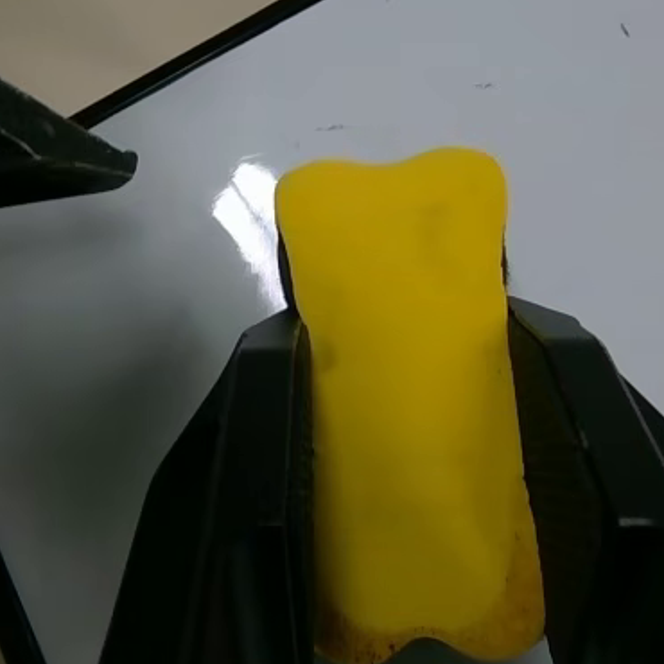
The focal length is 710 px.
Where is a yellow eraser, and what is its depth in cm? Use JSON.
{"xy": [424, 526], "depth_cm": 8.2}
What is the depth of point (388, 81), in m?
0.132
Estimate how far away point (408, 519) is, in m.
0.082
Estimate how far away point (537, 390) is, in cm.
8.0
